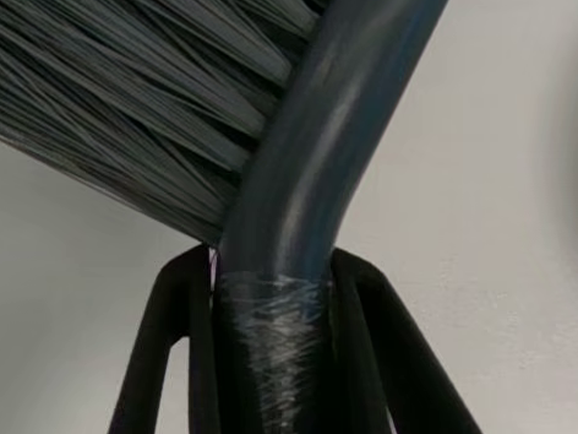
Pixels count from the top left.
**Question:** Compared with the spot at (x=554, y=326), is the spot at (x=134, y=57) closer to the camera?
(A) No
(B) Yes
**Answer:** B

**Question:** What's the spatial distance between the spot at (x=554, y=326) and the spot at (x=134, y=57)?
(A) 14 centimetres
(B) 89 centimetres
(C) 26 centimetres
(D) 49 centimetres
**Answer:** A

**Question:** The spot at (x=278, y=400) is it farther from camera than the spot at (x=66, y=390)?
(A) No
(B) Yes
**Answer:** A

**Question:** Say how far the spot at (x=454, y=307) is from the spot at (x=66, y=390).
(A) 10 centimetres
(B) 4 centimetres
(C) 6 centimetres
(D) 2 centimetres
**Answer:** A

